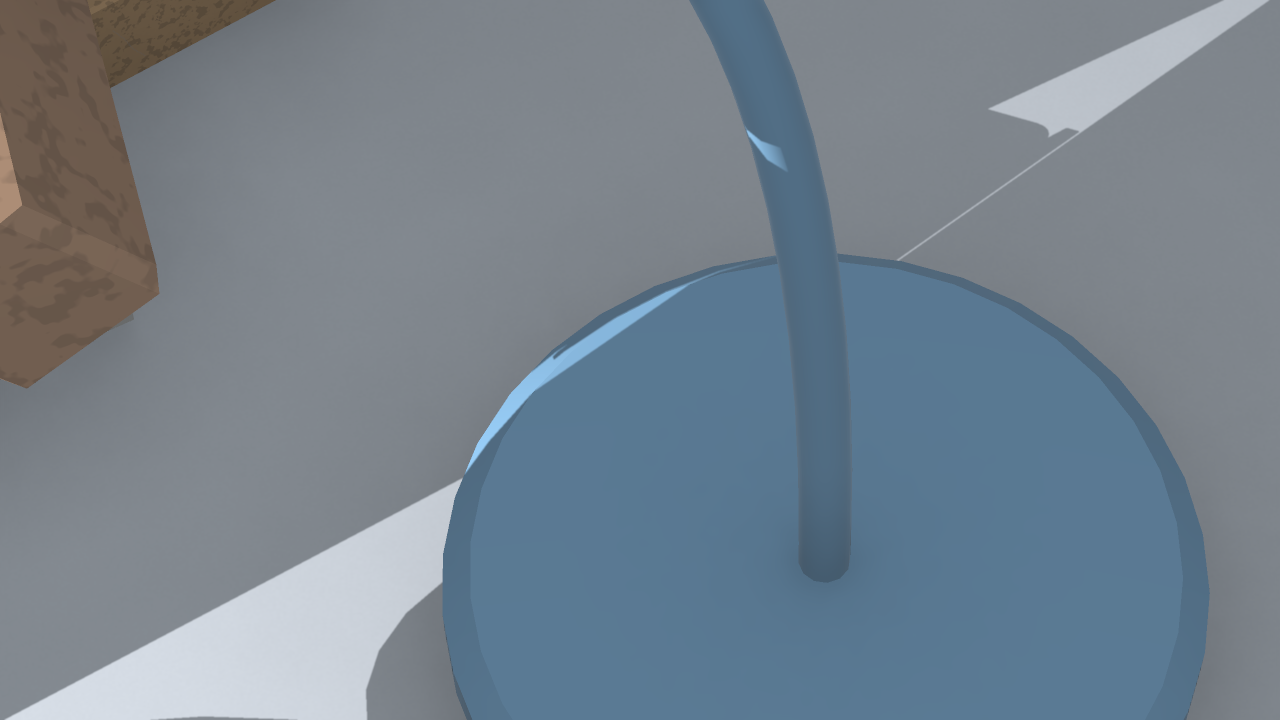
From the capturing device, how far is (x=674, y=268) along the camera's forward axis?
65.0 centimetres

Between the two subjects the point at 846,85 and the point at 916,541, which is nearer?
the point at 916,541

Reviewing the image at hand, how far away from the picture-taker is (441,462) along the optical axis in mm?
629

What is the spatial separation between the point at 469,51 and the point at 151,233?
7.0 cm

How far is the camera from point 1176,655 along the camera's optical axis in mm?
588

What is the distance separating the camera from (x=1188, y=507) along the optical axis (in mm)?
606

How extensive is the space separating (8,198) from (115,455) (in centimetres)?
25.5

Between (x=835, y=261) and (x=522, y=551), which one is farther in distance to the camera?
(x=522, y=551)

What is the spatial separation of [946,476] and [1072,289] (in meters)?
0.058

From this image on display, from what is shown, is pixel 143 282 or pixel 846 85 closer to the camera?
pixel 143 282

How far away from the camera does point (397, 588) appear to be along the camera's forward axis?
0.616 m

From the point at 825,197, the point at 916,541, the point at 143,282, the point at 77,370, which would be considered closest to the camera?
the point at 143,282

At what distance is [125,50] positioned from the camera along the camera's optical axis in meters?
0.667

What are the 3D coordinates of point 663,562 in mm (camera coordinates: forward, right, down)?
(598, 4, 34)

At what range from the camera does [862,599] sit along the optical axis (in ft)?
1.947

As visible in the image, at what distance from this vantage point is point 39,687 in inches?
23.92

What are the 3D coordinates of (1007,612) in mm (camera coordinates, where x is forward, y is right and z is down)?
(592, 61, 42)

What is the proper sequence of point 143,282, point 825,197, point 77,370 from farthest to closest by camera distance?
point 77,370, point 825,197, point 143,282

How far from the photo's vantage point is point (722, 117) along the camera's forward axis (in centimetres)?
66.7

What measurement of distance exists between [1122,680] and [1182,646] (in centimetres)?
1.3

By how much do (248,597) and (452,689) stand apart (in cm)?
4.0

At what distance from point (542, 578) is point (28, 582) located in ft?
0.303

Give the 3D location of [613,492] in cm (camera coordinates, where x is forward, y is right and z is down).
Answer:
(60.5, -0.4, 2.2)
